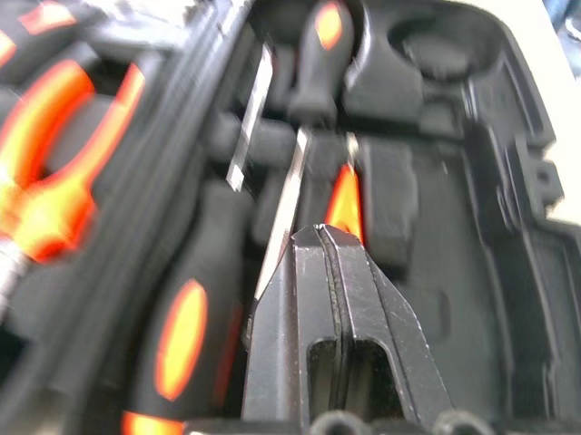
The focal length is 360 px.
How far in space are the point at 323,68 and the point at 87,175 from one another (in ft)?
0.35

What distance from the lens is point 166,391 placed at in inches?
3.54

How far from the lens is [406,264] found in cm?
12.1

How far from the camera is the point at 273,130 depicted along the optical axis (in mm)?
143

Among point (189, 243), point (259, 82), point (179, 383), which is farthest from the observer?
point (259, 82)

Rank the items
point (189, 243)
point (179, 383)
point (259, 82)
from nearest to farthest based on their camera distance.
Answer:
point (179, 383)
point (189, 243)
point (259, 82)

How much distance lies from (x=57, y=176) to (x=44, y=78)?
0.168 feet

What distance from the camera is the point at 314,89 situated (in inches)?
6.05

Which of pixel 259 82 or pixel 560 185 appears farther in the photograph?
pixel 259 82

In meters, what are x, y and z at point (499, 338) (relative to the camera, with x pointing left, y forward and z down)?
(-0.071, 0.119, 0.041)

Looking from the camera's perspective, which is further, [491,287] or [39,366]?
[491,287]

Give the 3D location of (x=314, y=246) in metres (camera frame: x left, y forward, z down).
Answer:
(-0.005, 0.077, 0.006)

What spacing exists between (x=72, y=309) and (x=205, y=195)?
5.4 centimetres

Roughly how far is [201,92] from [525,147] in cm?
13.0

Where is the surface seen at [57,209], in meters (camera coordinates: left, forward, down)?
(0.074, 0.114, -0.003)

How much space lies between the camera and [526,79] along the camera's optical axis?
159mm

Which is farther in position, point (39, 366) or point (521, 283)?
point (521, 283)

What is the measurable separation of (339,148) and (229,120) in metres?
0.05

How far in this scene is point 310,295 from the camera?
6.3 centimetres

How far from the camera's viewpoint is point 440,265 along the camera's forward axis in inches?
5.20

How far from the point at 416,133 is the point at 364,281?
0.12m

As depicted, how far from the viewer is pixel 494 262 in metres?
0.13

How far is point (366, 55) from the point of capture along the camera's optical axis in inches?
6.72
